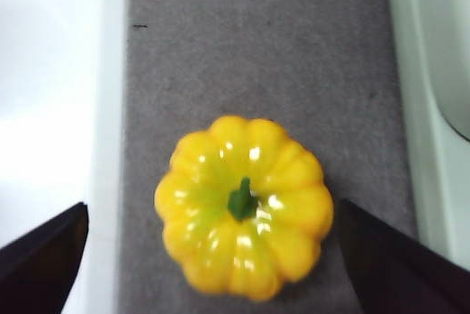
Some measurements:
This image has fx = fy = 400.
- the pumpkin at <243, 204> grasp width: 7.6 centimetres
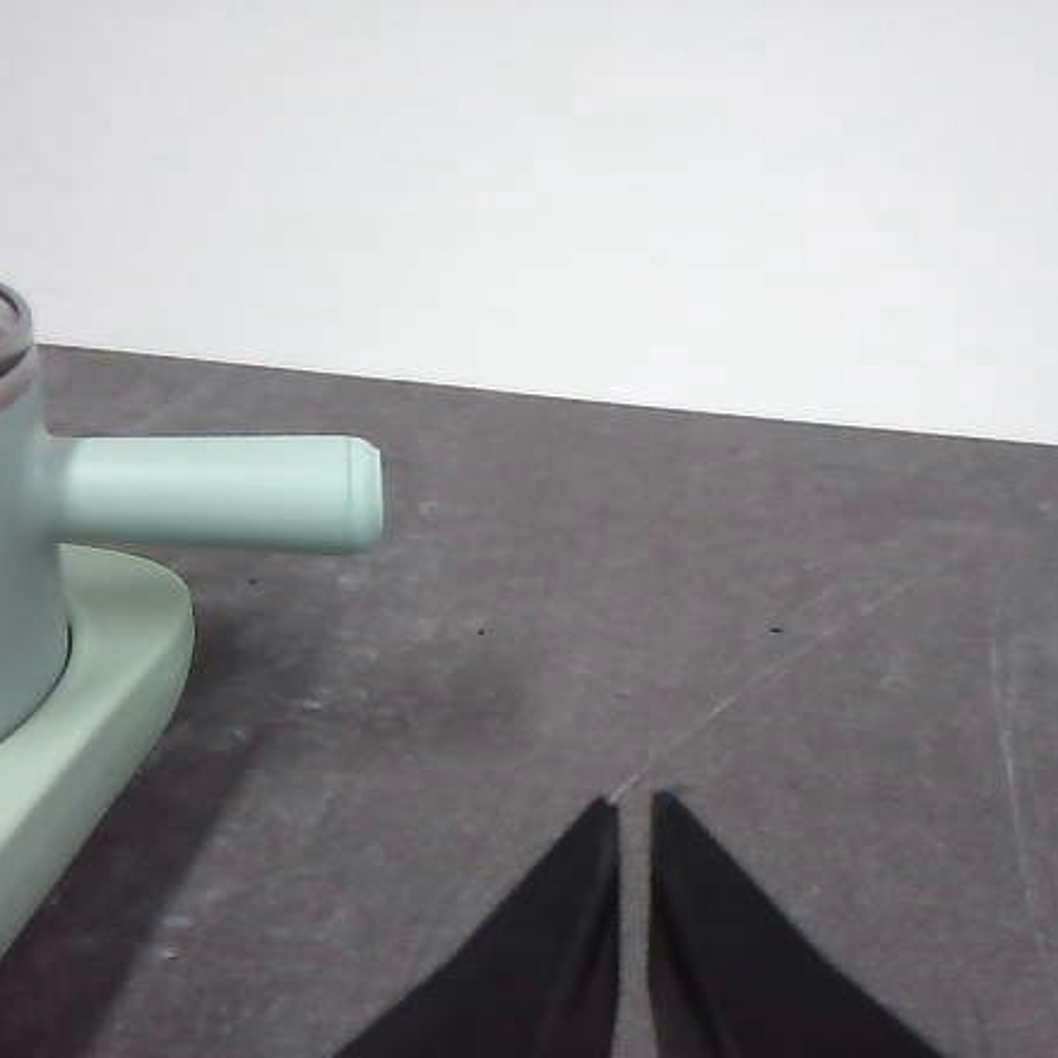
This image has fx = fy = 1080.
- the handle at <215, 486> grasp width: 2.8 centimetres
